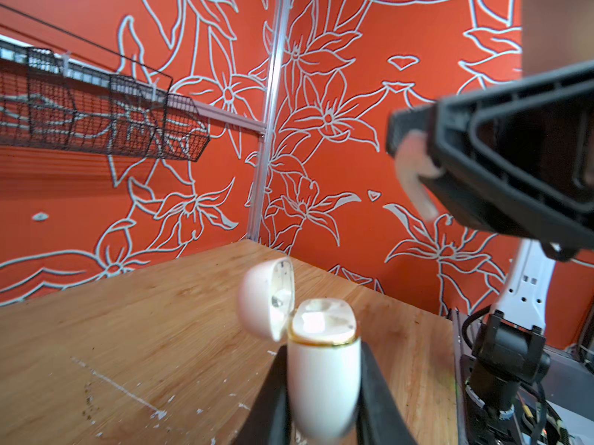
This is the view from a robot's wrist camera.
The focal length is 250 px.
(1) From this vantage point, how far off is point x=478, y=384?
Solution: Roughly 38.9 cm from the viewpoint.
(2) What is the direct line distance between point x=159, y=191 and the white charging case at pixel x=322, y=382?
Solution: Estimated: 72.1 cm.
(3) Please give distance of point x=416, y=32 from point x=108, y=355.
Solution: Close to 94.6 cm.
(4) Camera-to-point x=86, y=114 range?
Solution: Roughly 50.0 cm from the viewpoint.
